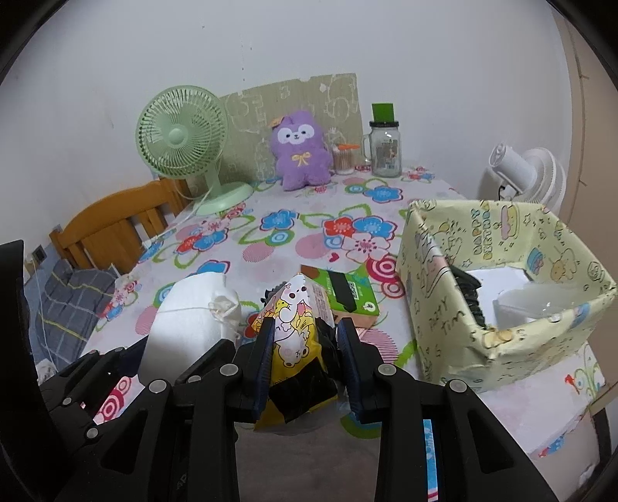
- farther from camera: the surface at column 355, row 153 or the surface at column 394, row 261?
= surface at column 355, row 153
- Need the farther of the surface at column 219, row 143 and the surface at column 317, row 252 from the camera.
= surface at column 219, row 143
- Of the surface at column 214, row 90 and the surface at column 183, row 151, which has the smaller depth?
= surface at column 183, row 151
- Find the depth of the surface at column 311, row 313. I need it in cm. Round it. Digits only.
= 11
- Now find how far the surface at column 219, row 143 is from the surface at column 317, row 252. I need it in cm. Round it. Digits only.
= 33
